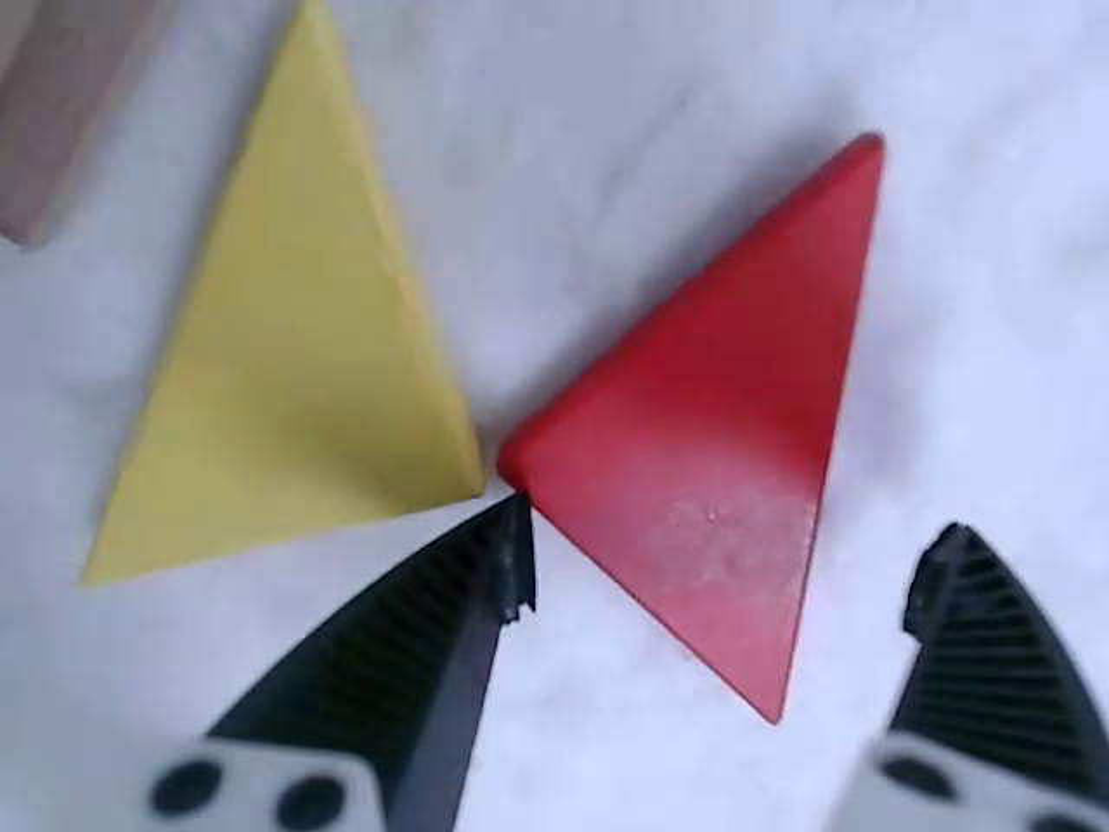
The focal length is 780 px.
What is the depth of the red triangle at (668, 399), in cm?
11.2
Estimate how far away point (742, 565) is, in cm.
12.2
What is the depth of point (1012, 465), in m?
0.123
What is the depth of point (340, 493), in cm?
12.1
